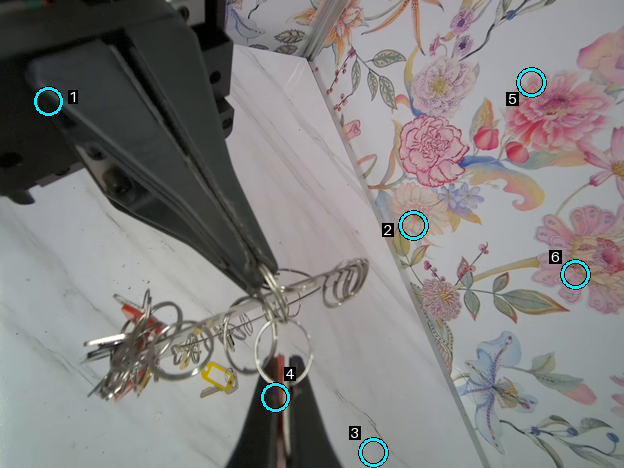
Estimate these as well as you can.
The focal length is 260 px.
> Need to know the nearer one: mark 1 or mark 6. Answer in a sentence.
Mark 1 is closer.
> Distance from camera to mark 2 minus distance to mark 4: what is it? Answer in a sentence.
It's 589 millimetres deeper.
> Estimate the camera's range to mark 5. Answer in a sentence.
It's roughly 463 millimetres from the lens.
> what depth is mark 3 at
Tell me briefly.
About 463 millimetres.
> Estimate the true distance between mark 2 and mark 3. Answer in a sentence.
They're about 433 millimetres apart.
